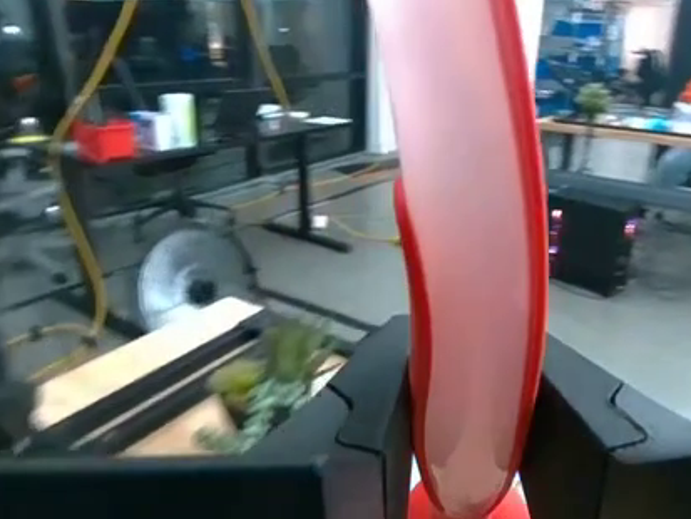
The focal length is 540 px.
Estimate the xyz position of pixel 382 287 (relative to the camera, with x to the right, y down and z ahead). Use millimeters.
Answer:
(209, 149, 2951)

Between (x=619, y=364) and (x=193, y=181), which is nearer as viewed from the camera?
(x=619, y=364)

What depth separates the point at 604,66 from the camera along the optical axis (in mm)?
3661

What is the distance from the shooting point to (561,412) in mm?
69

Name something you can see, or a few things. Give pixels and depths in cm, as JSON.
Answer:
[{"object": "red brush handle", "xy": [469, 228], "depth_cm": 6.5}]

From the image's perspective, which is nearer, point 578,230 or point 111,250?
point 578,230

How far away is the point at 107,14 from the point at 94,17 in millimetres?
94

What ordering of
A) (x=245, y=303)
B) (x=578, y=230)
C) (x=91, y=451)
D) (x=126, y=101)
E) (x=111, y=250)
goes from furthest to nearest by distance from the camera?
(x=111, y=250), (x=578, y=230), (x=126, y=101), (x=245, y=303), (x=91, y=451)

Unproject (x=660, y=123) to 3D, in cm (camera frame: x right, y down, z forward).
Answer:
(164.6, -71.4, 263.6)

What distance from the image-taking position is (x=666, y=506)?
4.5 centimetres

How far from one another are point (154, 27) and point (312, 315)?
6.861 ft

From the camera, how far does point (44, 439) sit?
1.884 feet

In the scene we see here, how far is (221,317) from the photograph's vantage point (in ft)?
2.763

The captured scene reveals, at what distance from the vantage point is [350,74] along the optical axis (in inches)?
205.49

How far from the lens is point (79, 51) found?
10.090 feet

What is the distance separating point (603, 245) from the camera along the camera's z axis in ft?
9.162

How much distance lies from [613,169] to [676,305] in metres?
1.015

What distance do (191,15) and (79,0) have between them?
2.349 ft
